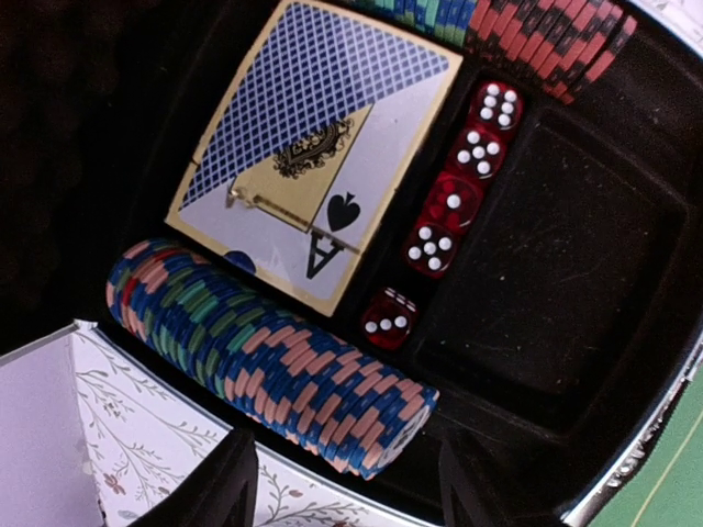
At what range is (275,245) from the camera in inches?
4.36

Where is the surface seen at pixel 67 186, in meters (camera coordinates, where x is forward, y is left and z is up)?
(0.104, 0.098, 0.025)

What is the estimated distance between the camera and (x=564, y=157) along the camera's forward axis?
0.115 m

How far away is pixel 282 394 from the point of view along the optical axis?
0.346 feet

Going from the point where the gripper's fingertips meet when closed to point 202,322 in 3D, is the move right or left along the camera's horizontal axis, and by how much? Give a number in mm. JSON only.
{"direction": "left", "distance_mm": 46}

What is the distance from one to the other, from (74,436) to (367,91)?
264 millimetres

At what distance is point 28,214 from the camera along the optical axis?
90 mm

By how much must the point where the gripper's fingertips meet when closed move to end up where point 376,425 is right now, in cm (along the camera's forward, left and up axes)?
(0.9, -0.8, 0.3)

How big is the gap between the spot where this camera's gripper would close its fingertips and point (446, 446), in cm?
2.7

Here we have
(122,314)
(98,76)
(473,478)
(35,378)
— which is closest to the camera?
(473,478)

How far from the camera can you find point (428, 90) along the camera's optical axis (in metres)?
0.102

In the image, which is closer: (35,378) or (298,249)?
(298,249)

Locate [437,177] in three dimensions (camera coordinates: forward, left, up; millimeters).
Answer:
(116, -29, 26)

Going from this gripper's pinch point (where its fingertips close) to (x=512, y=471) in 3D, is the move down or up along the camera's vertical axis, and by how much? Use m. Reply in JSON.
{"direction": "down", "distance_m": 0.039}

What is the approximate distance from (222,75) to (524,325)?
137mm

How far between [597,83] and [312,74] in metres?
0.105

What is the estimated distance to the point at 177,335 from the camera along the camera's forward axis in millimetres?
109

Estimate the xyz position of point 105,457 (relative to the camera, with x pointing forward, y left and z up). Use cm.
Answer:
(17.9, 15.3, -12.6)

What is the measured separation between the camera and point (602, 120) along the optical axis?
0.361ft

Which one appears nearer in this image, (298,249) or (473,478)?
(473,478)

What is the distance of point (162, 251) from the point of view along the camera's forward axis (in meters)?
0.117

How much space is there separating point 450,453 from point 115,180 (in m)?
0.133

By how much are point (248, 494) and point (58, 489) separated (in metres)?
0.233

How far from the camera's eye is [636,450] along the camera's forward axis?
9.9 centimetres

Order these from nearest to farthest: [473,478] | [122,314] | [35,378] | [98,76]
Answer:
[473,478]
[98,76]
[122,314]
[35,378]

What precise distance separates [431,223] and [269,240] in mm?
49

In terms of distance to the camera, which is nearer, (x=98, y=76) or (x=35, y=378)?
(x=98, y=76)
